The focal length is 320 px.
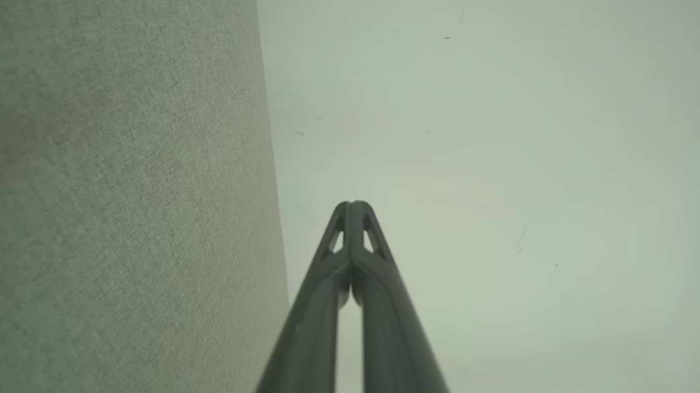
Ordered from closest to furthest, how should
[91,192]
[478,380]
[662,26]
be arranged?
[91,192] → [662,26] → [478,380]

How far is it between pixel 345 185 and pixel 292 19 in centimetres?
31.3

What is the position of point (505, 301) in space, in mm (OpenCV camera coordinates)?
(391, 263, 822)

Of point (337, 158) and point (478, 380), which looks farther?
point (478, 380)

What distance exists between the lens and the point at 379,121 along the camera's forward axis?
552 millimetres

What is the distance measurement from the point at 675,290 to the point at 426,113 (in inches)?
29.25

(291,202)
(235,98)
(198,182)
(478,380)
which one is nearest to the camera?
(198,182)

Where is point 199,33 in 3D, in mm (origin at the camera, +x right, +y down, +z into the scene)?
(-85, -92, 172)

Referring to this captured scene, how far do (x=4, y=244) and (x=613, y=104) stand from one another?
698 mm

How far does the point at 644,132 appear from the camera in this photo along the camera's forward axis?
1.737 feet

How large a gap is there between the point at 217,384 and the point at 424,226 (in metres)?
0.508

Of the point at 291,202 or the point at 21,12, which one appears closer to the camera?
the point at 21,12

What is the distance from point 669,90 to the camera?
485mm

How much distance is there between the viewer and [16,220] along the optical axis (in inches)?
3.66

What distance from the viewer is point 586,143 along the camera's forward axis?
0.551 meters

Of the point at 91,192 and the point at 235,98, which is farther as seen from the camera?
the point at 235,98

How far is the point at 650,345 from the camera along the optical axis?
83.5 centimetres

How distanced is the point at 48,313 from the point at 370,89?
48.4cm

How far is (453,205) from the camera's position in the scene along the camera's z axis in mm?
657

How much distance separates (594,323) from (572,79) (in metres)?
0.642

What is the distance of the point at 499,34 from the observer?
45.7cm

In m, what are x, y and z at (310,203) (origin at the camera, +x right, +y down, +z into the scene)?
(-0.084, 0.014, 0.673)

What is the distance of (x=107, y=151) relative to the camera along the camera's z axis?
0.122 metres
